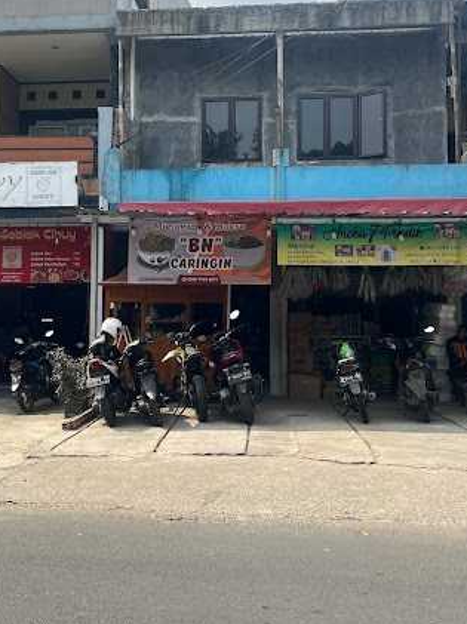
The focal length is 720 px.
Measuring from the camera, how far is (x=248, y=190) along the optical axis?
13.4m

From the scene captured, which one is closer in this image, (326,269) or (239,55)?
(326,269)

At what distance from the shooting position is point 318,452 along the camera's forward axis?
8551mm

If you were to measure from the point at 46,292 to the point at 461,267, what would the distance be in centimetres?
854

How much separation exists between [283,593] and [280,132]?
10.5m

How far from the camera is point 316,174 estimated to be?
13348 millimetres

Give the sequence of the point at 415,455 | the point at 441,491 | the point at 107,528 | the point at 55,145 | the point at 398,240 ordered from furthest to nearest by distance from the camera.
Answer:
the point at 55,145, the point at 398,240, the point at 415,455, the point at 441,491, the point at 107,528

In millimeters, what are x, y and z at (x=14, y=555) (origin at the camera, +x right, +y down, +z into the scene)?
(-1531, 1686, 5098)

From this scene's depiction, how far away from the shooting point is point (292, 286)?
40.8ft

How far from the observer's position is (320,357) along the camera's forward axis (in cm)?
1292

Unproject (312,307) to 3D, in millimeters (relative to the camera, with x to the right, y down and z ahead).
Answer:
(1469, -98, 13617)

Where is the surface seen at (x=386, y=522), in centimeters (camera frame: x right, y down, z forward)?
(124, 171, 609)

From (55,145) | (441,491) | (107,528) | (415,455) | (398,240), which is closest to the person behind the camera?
(107,528)

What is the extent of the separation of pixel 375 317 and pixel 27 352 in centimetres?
647

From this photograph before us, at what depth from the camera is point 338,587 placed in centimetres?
461

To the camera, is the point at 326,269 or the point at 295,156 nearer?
the point at 326,269

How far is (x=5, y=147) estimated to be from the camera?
1323 centimetres

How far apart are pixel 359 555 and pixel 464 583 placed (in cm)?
77

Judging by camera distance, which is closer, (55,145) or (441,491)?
(441,491)

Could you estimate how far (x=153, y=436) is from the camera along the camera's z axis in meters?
9.41

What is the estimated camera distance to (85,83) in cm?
1685

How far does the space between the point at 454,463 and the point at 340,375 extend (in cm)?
281

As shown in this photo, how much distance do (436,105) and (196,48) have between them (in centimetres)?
502
